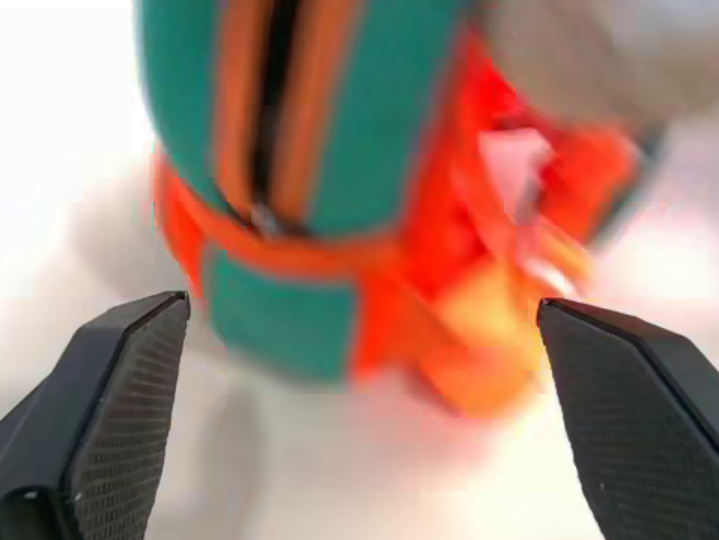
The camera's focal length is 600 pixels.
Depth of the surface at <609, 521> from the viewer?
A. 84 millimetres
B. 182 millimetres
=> A. 84 millimetres
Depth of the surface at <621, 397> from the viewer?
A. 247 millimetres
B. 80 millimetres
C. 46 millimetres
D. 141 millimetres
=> B. 80 millimetres
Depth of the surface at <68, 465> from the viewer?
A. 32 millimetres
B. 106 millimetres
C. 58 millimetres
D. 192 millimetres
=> C. 58 millimetres
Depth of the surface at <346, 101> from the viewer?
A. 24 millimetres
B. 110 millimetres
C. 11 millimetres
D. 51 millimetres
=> B. 110 millimetres
